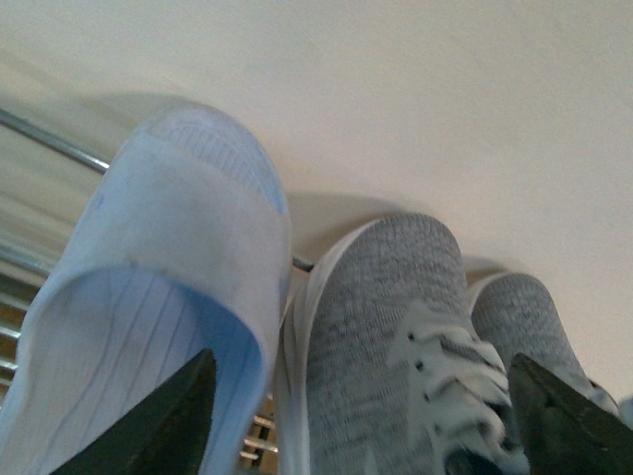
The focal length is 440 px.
Q1. Project the fingertip-to-pale blue slide at (163, 328) vector onto the approach axis: how long is it? Use centimetres. Leave out the unit.
A1. 4.5

Q2. Estimate the left/right move needed to align the gripper with the pale blue slide at (163, 328). Use centimetres. Leave out the unit. Count left as positive.
A2. +6.6

